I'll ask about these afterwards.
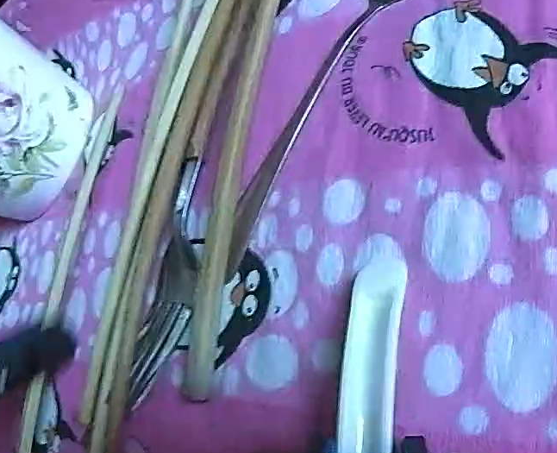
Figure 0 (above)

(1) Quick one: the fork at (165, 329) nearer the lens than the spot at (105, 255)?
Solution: Yes.
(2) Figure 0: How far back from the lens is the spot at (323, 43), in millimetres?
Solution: Depth: 193 mm.
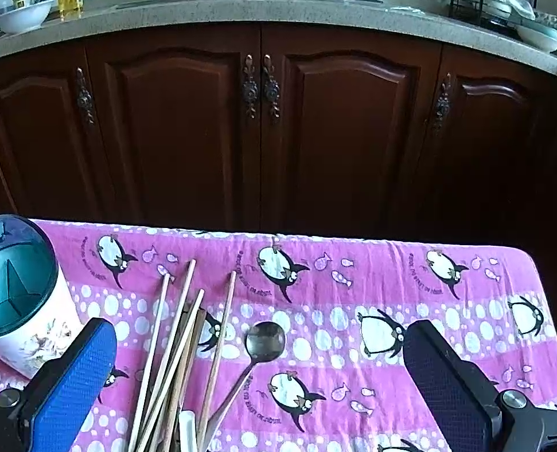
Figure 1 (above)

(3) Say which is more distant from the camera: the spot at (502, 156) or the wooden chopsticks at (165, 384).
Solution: The more distant is the spot at (502, 156).
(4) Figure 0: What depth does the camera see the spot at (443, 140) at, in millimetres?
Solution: About 147 mm.
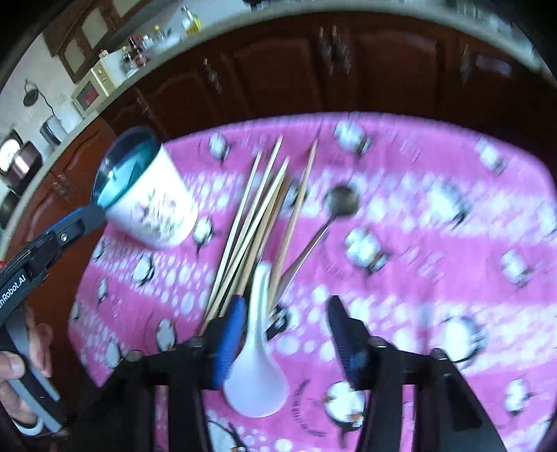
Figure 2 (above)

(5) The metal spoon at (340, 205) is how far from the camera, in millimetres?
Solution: Depth: 225 mm.
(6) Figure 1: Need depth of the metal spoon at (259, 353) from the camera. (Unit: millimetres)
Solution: Close to 339 mm.
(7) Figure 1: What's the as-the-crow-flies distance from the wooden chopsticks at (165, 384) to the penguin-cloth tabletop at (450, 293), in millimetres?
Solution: Best guess: 318 mm.
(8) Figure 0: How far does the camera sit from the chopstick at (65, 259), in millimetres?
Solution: Roughly 254 mm from the viewpoint.
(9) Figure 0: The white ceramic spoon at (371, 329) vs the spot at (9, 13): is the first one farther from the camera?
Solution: No.
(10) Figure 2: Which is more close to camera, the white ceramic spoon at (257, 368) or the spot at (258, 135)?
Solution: That's the white ceramic spoon at (257, 368).
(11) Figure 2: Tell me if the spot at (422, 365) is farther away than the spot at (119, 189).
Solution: No.
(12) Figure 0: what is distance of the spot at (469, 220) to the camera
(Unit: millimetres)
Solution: Close to 132 mm.
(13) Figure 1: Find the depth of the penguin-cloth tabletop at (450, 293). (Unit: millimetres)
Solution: I'd estimate 367 mm.
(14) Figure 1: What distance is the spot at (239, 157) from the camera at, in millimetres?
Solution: I'd estimate 837 mm.
